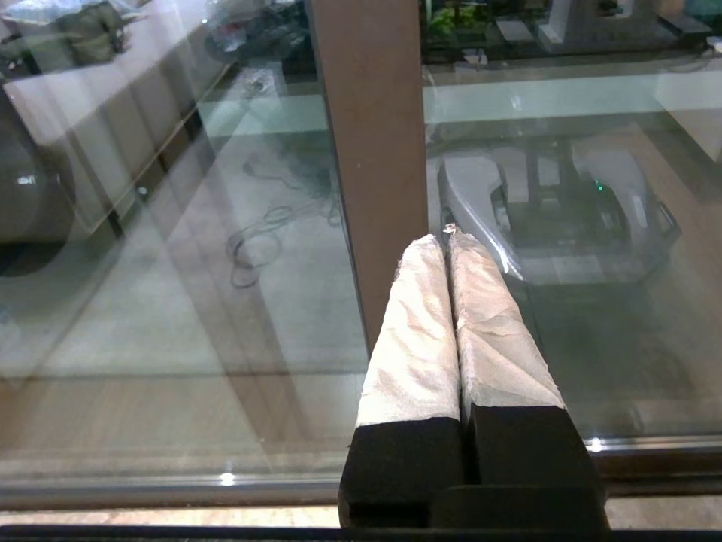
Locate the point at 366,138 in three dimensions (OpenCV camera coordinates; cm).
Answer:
(0.5, -10.5, 39.1)

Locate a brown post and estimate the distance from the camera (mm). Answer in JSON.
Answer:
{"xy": [369, 113], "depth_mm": 375}

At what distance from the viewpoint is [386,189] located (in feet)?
1.39

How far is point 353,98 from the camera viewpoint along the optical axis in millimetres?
368

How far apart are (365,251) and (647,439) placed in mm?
752

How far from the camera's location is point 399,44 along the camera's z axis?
13.33 inches

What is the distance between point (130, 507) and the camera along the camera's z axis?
3.394ft

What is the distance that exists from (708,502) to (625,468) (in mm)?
169

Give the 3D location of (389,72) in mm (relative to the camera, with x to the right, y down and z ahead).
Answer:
(21, -142, 353)

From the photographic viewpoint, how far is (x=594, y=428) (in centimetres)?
86.9

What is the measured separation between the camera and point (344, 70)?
354mm

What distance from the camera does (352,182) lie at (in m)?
0.42

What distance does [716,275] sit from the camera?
0.60 m

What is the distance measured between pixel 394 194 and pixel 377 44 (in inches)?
5.00
